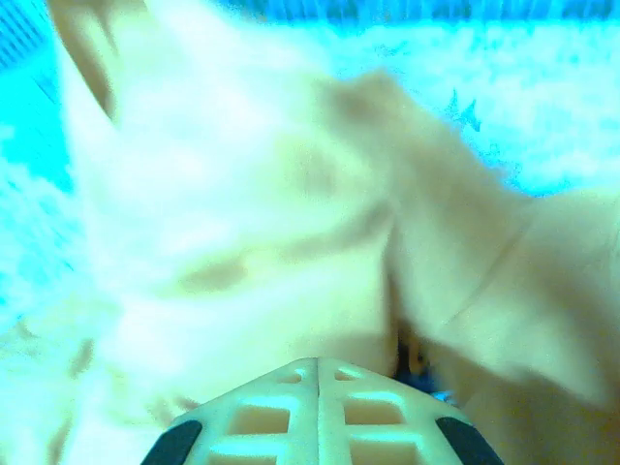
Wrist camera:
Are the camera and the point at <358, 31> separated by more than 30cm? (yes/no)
Yes.
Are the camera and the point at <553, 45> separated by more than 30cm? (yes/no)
Yes.
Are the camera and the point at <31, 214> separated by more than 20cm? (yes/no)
Yes.
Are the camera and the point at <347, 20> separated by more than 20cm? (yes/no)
Yes.
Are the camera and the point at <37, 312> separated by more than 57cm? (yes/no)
No.
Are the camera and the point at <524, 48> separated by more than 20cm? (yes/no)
Yes.
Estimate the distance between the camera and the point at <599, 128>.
Approximately 30.8cm.
